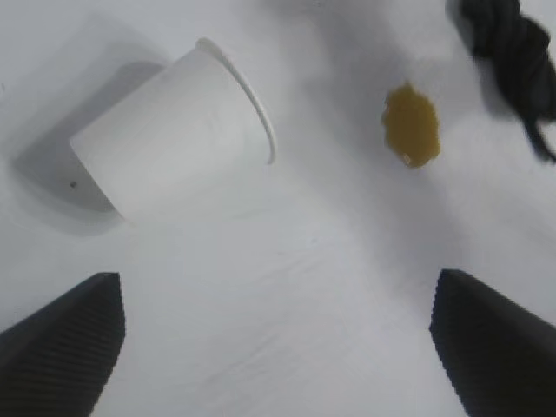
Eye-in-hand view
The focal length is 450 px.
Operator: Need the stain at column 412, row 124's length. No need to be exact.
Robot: 5 cm
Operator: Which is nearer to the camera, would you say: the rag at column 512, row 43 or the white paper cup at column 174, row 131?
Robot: the white paper cup
